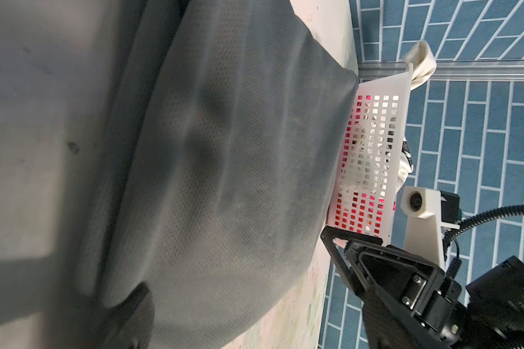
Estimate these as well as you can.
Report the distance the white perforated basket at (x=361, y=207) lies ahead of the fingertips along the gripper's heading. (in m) 0.301
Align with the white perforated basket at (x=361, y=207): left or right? right
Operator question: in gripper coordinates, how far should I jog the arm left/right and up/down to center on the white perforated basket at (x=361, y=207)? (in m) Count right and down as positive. (0.195, 0.201)
